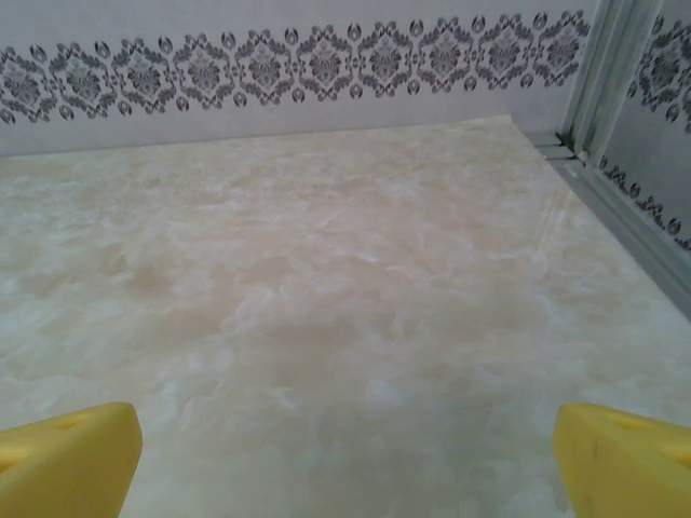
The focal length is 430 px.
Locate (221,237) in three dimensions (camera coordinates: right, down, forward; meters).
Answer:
(-0.094, -0.019, 0.321)

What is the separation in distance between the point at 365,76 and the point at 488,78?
5.21 inches

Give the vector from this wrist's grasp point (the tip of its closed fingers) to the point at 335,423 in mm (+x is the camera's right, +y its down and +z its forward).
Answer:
(-6, 44, 115)

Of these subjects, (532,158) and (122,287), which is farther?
(532,158)

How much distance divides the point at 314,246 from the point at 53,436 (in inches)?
9.59

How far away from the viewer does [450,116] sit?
0.473m

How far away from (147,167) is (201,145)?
6.3cm

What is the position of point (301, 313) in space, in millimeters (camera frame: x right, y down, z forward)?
(-27, 31, 263)

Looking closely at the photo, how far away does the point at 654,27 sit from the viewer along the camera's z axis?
0.375 metres

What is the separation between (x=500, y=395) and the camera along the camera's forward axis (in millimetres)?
218

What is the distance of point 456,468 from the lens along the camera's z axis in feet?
0.628

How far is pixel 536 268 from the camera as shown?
288 millimetres

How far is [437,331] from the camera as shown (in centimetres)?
25.0

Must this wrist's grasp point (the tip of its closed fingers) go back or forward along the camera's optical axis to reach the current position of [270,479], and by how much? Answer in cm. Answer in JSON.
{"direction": "forward", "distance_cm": 9.6}

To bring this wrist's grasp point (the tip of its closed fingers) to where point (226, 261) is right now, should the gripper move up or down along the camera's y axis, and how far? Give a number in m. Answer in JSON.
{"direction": "up", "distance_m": 0.037}

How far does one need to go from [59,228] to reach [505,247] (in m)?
0.345

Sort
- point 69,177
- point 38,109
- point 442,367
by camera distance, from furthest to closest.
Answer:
1. point 38,109
2. point 69,177
3. point 442,367

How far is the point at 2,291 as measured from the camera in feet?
0.921

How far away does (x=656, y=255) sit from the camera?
0.331 metres

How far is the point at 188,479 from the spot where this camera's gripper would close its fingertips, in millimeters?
135

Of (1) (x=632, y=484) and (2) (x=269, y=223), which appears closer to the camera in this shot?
(1) (x=632, y=484)

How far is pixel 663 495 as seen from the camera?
0.063 m

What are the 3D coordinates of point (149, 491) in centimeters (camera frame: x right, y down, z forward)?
(-8.7, 10.1, 18.6)

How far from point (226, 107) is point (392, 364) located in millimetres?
349

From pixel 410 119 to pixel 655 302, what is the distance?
305 mm

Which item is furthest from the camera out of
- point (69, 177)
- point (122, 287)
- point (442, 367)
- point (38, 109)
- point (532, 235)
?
point (38, 109)
